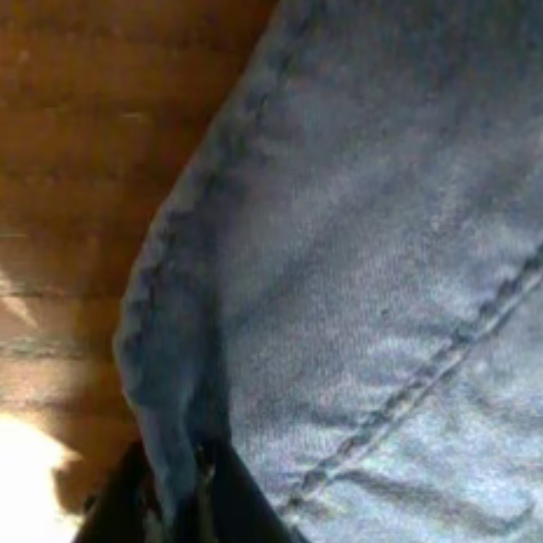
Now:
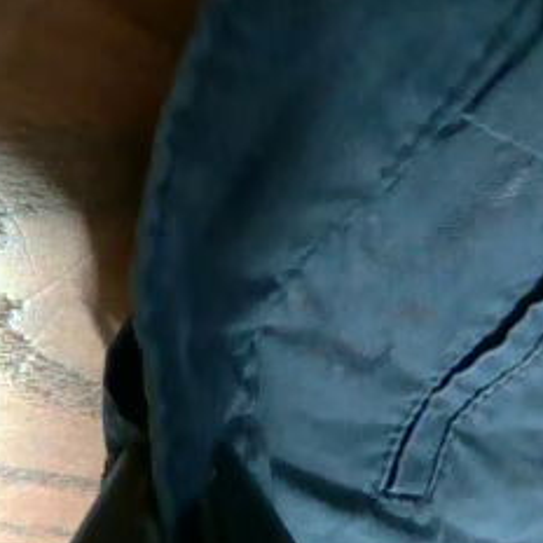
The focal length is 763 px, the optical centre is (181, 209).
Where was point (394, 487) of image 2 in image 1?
out of view
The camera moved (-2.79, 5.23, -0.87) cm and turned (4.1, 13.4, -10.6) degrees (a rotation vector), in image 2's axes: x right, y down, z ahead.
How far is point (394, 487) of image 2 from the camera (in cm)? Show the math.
Same point in image 1: out of view, so can't triangulate
Depth by eye: about 16.0 cm
